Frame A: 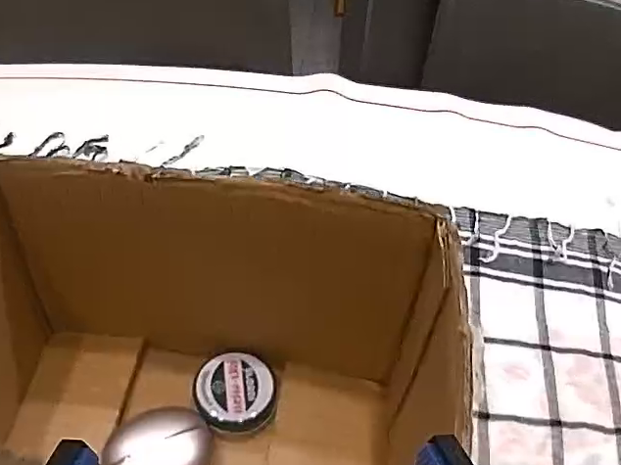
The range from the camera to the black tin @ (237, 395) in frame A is 339 mm.
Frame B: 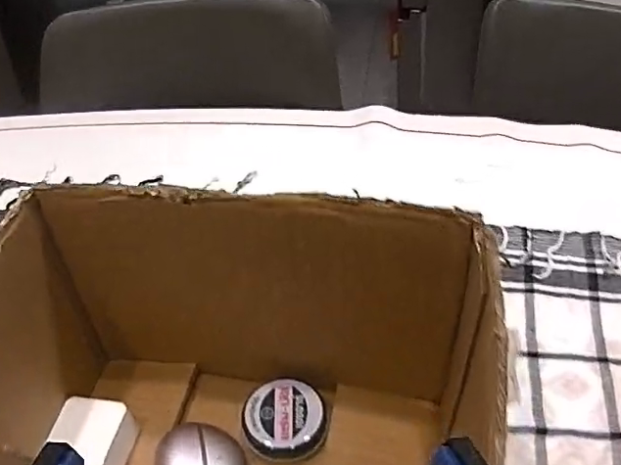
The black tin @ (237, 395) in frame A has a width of 48 mm.
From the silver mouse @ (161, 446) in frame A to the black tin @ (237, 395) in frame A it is 54 mm.
